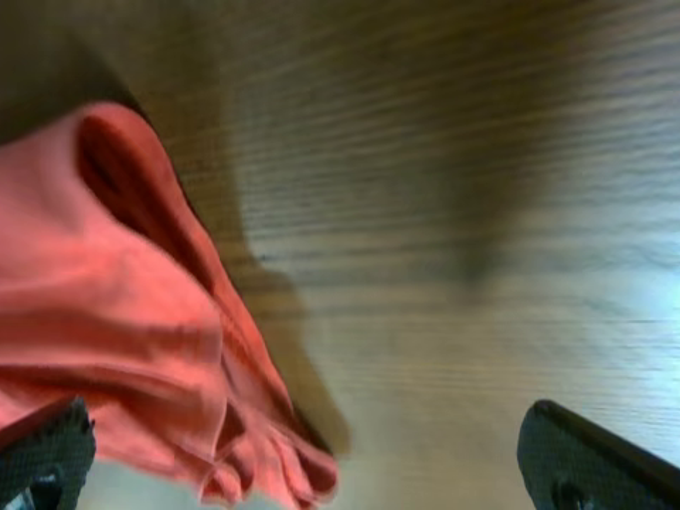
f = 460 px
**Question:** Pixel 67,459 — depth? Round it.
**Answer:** approx. 3 in

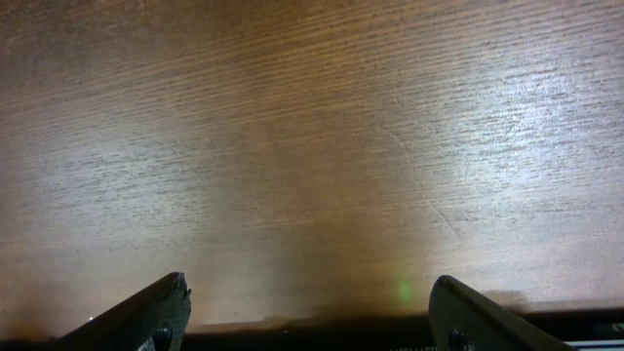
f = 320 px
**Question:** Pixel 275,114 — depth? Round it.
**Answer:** approx. 6 in

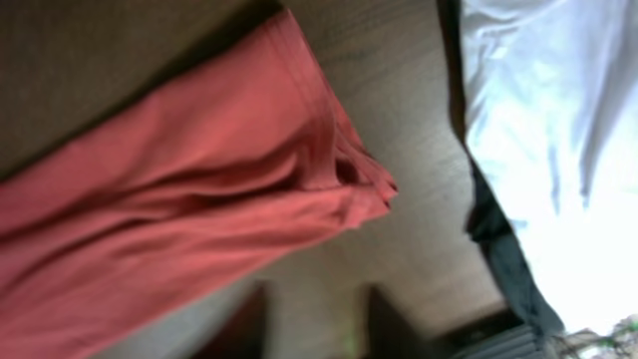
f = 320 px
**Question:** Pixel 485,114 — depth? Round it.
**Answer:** approx. 8 in

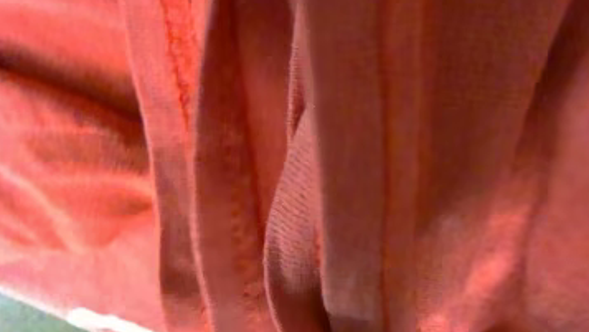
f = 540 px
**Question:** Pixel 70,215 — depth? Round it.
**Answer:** approx. 5 in

